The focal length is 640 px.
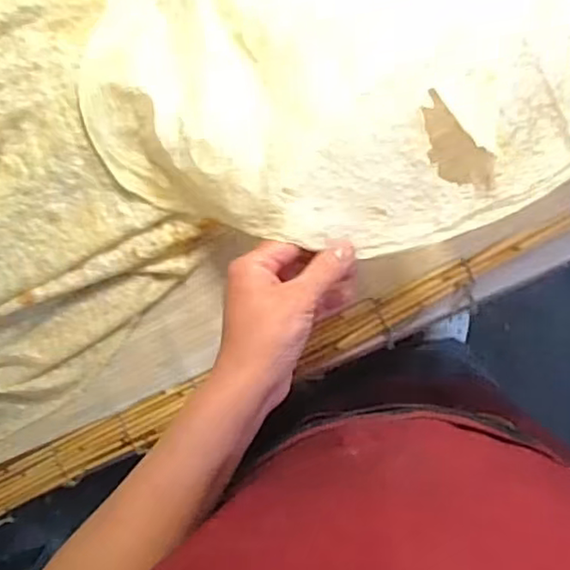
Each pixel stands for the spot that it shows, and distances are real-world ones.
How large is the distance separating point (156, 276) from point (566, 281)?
0.338 m

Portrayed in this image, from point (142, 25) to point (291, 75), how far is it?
0.423 ft

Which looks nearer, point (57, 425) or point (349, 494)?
point (349, 494)

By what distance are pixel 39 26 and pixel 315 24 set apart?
0.221m

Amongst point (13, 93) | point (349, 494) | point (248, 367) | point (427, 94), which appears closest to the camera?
point (349, 494)

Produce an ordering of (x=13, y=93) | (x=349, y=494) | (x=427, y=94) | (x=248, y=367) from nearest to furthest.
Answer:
(x=349, y=494) → (x=248, y=367) → (x=427, y=94) → (x=13, y=93)

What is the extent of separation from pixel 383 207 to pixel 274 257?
84mm

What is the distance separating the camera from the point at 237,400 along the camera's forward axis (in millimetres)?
406

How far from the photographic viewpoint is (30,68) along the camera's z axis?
0.513 meters

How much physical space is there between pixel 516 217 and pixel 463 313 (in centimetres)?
8.4

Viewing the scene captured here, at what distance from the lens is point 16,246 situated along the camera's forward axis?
20.68 inches

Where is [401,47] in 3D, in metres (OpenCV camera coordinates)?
(0.074, -0.157, 0.471)

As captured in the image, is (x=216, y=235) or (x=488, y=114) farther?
(x=216, y=235)

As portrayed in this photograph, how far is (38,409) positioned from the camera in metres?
0.556

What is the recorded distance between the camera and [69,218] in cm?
52.6

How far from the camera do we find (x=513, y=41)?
46.8 centimetres

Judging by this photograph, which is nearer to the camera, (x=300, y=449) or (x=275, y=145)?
(x=300, y=449)

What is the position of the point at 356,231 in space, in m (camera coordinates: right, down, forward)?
(0.047, -0.035, 0.472)

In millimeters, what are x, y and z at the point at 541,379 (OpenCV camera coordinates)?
(213, 85, 579)

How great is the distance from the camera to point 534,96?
0.468m

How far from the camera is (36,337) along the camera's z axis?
0.548 meters

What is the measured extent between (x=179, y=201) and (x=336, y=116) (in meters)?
0.138

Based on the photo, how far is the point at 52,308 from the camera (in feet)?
1.776
